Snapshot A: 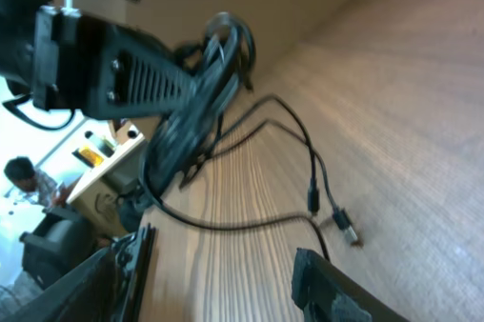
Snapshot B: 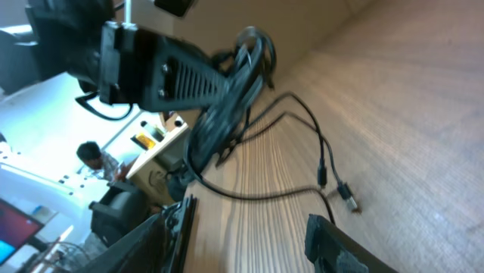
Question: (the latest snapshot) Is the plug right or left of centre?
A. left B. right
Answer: B

